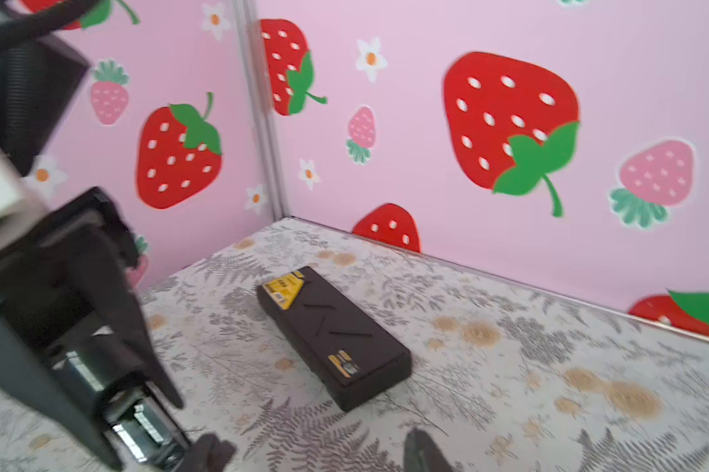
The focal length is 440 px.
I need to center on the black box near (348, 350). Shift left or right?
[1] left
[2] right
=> [2]
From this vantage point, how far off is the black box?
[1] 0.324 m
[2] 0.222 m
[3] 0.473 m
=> [3]
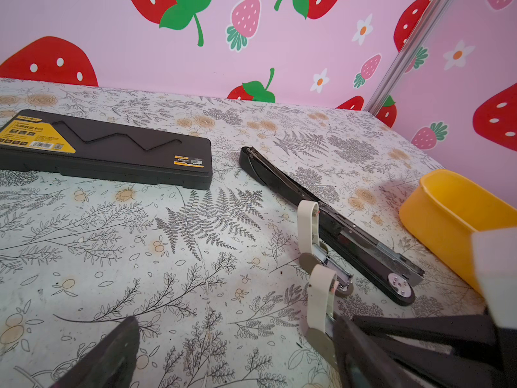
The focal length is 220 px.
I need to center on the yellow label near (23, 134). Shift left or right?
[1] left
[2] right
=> [1]
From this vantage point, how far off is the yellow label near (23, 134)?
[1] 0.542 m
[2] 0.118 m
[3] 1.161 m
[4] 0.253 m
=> [4]
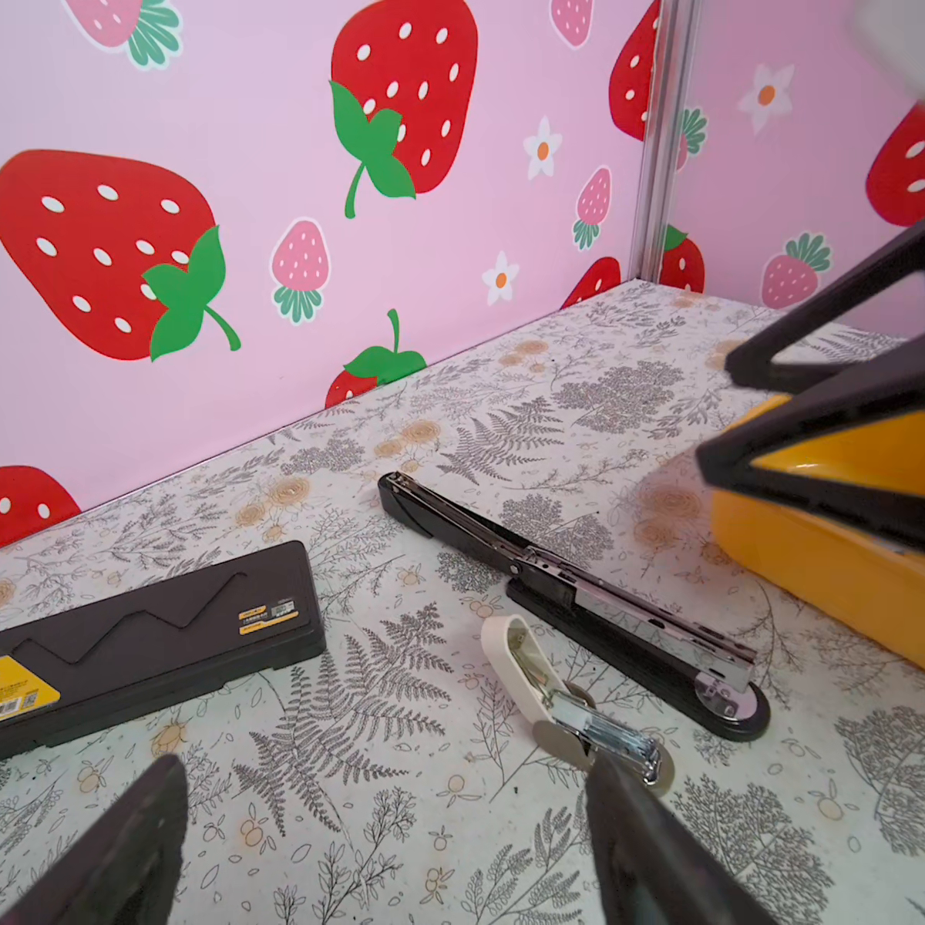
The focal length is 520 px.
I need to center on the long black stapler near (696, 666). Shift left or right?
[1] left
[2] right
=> [2]
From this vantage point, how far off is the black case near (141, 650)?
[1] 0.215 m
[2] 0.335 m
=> [2]
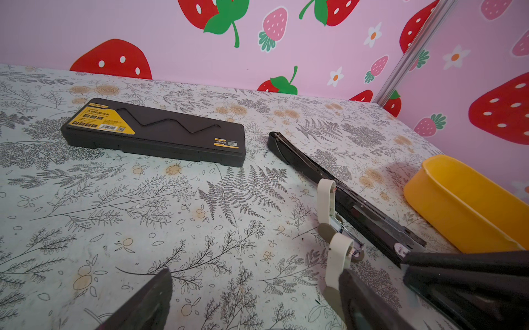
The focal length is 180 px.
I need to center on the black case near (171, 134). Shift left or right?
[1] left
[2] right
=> [1]
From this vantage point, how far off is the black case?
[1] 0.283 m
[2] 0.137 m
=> [1]
